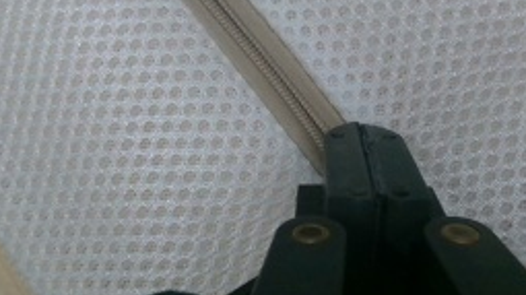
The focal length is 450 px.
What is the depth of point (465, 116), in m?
0.117
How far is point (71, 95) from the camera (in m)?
0.122
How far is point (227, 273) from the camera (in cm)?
10.1
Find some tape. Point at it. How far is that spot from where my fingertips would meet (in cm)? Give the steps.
Where the fingertips would meet: at (356, 170), depth ≈ 11.2 cm
Tape: at (225, 13), depth ≈ 12.1 cm
Ahead = object depth - fingertip depth = 12.1 - 11.2 = 0.9 cm
Right of the fingertips ≈ -3.5 cm
Down from the fingertips ≈ -4.2 cm
Total distance = √(ahead² + right² + down²) = √(0.9² + (-3.5)² + (-4.2)²) = 5.5 cm
